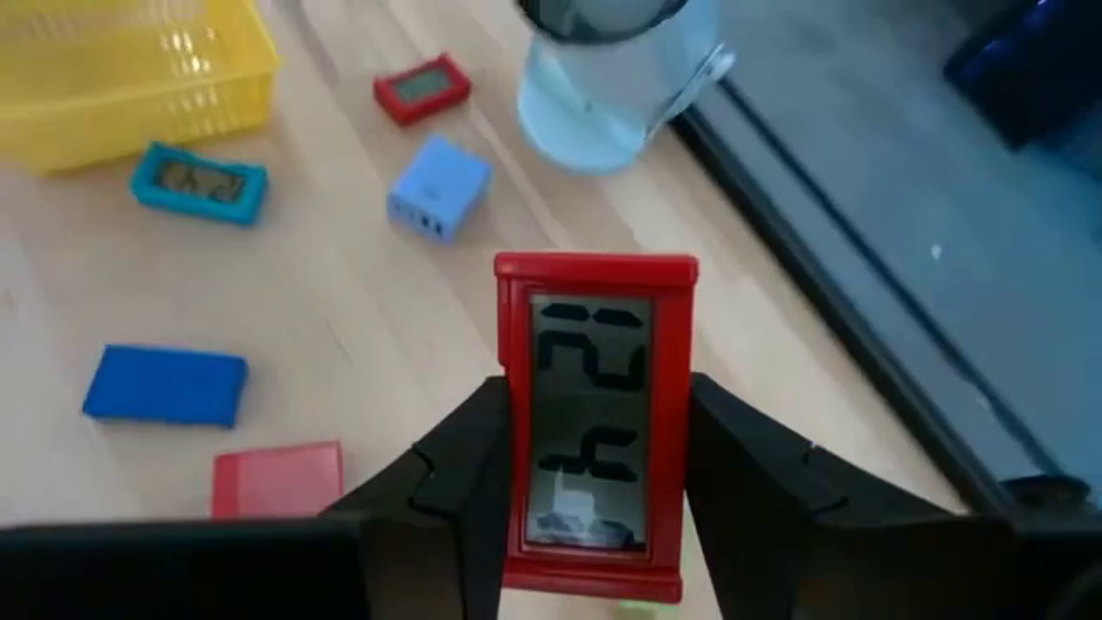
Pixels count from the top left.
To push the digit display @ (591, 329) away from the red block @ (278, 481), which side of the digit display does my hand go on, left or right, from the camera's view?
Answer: Left.
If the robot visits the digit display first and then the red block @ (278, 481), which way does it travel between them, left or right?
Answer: Left.
